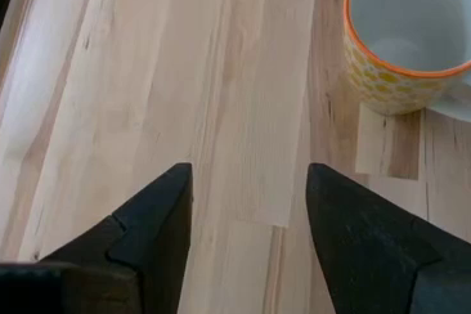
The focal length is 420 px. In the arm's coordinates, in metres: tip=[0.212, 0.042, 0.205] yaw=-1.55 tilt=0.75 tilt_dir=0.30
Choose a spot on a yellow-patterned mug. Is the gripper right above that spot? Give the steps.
Yellow-patterned mug: at (426, 28)
Spot straight below the gripper: (306, 238)
Offset right in the picture: about 0.099 m
Offset up in the picture: about 0.140 m
Picture right, in the arm's axes = (cos(yaw), sin(yaw)) = (cos(-1.55), sin(-1.55)) = (0.021, -1.000)
Picture up, in the arm's axes = (-sin(yaw), cos(yaw)) = (1.000, 0.021)
Move = offset right * picture right + offset up * picture up = 0.099 * (0.021, -1.000) + 0.140 * (1.000, 0.021) = (0.142, -0.096) m
Goal = tip + move = (0.212, 0.042) + (0.142, -0.096) = (0.354, -0.054) m
Distance to move = sqrt(0.142^2 + (-0.096)^2) = 0.171 m
Lined up (within 0.02 m)? 0.171 >= 0.02, so no
